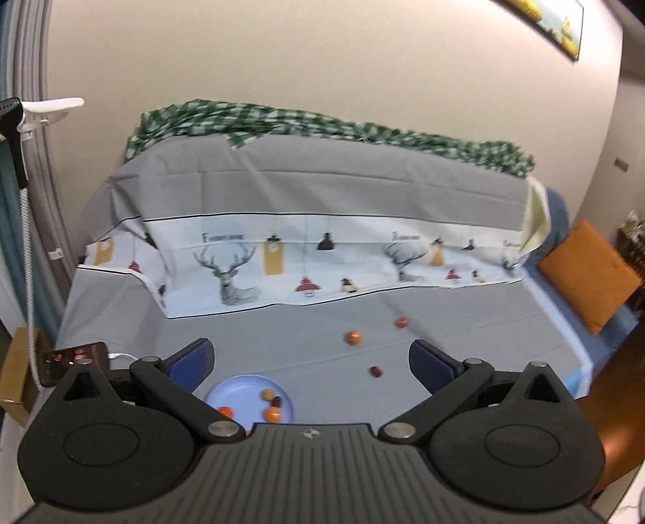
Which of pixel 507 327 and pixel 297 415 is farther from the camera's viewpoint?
pixel 507 327

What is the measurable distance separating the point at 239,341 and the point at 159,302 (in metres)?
0.245

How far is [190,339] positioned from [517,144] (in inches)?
58.91

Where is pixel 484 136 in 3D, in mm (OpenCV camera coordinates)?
(717, -554, 1020)

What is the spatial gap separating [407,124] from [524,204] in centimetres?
67.3

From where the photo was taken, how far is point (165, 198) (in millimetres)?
757

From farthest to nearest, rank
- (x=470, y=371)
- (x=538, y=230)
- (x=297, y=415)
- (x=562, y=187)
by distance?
(x=562, y=187) > (x=538, y=230) > (x=297, y=415) > (x=470, y=371)

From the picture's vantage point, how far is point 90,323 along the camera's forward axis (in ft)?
1.638

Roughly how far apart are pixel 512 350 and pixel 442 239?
487 mm

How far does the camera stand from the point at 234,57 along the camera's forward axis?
722 mm

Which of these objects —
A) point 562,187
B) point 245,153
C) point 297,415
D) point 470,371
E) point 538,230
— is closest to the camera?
point 470,371

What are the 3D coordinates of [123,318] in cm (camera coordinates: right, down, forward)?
(-41.8, 10.8, 55.6)

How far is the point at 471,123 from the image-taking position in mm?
984

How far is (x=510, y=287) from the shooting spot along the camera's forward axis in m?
1.120

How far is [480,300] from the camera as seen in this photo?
40.51 inches

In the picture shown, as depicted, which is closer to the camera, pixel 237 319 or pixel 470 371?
pixel 470 371

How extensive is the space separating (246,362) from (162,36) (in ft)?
3.254

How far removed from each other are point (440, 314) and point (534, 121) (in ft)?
3.418

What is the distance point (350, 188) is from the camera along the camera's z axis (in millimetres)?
892

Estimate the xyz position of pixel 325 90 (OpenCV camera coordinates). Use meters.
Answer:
(0.038, -0.578, 0.846)

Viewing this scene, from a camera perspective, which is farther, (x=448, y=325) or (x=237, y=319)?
(x=448, y=325)

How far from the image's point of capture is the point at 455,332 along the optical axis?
2.881 ft

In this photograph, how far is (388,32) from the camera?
0.750 m
